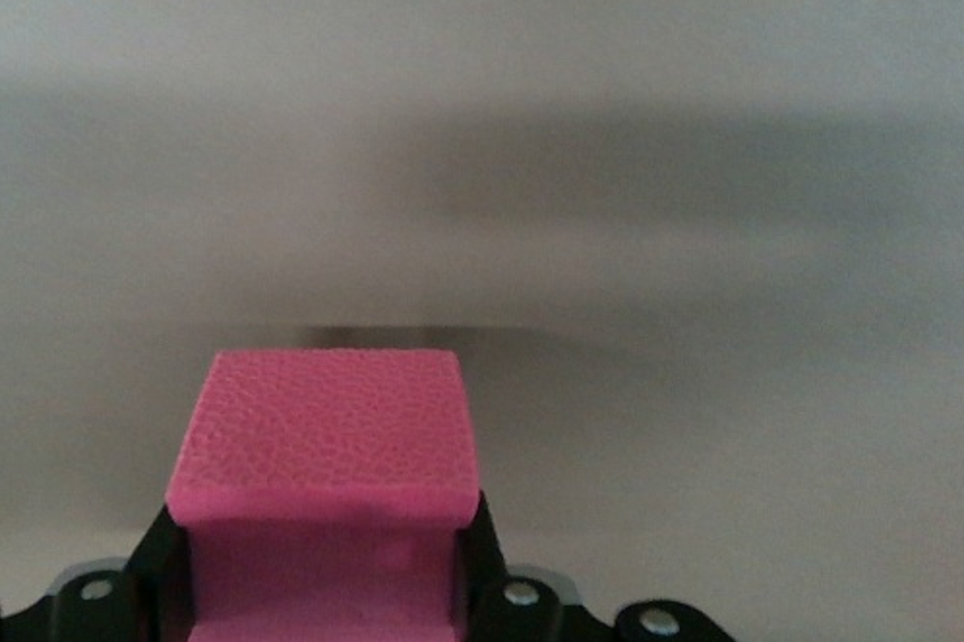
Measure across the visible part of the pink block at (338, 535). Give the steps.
Real size ≈ 4.6 cm
Edges: (190, 535), (453, 535)
Size in the image = 453 - 190 = 263 px
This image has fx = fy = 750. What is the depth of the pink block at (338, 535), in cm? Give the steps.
Distance from the camera = focal length × real size / size in the image = 750 × 4.6 / 263 = 13.1 cm
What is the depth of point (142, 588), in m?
0.120
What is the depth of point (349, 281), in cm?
21.1
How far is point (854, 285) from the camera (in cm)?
21.7
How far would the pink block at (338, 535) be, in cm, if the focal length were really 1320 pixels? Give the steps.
Distance from the camera = focal length × real size / size in the image = 1320 × 4.6 / 263 = 23.1 cm
